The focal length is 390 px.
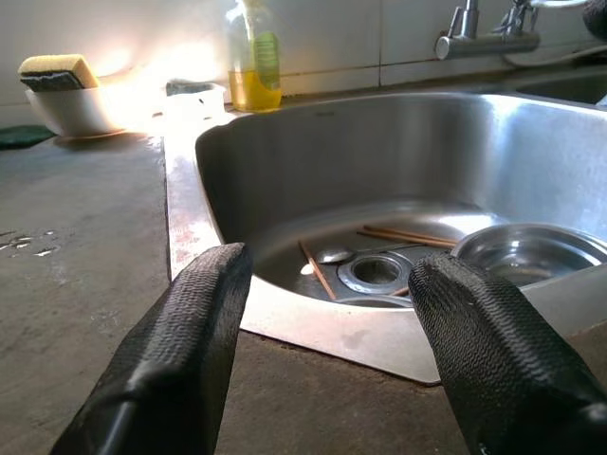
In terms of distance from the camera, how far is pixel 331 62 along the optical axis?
593 millimetres

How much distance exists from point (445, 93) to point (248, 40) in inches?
11.45

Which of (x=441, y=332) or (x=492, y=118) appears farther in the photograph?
(x=492, y=118)

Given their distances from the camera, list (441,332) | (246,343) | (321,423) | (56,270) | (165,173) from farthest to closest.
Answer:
(165,173) → (56,270) → (246,343) → (321,423) → (441,332)

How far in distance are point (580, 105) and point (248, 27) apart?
0.409m

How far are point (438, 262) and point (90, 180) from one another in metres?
0.313

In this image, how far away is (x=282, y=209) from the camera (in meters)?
0.569

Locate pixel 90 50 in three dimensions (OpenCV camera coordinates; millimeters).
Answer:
(-279, -227, 491)

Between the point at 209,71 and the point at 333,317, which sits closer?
the point at 333,317

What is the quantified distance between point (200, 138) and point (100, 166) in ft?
0.365

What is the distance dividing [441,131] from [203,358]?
58.5 centimetres

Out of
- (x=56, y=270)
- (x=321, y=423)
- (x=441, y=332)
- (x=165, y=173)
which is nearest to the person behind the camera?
(x=441, y=332)

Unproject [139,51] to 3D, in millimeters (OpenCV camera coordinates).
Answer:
(-223, -233, 508)

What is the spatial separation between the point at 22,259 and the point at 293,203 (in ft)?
1.310

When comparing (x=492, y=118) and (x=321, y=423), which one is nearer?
(x=321, y=423)

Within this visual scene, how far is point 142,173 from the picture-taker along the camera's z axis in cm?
32.5

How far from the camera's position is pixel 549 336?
6.3cm

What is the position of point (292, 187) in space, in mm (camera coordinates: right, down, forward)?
(-23, -60, 573)

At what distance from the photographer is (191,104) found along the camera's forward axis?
48.1 cm

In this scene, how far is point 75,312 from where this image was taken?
162 millimetres

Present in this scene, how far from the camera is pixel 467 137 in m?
0.565

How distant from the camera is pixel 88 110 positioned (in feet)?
1.375

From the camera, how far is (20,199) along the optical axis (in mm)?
289
